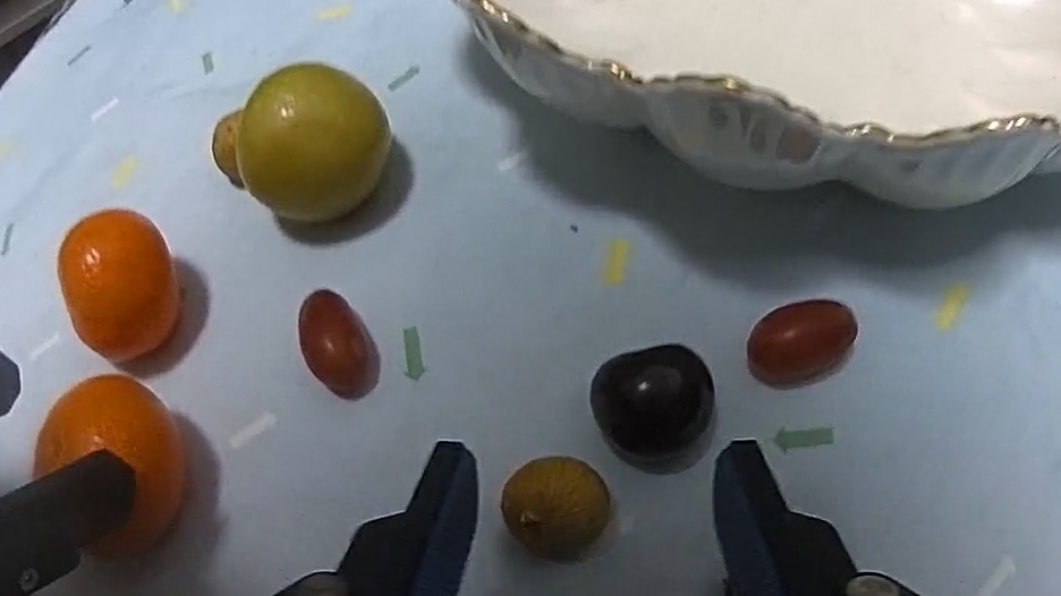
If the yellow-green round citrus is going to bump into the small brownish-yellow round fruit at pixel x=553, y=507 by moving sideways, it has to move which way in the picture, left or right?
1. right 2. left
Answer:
1
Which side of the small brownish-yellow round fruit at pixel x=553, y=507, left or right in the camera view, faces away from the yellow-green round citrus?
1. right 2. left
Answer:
1
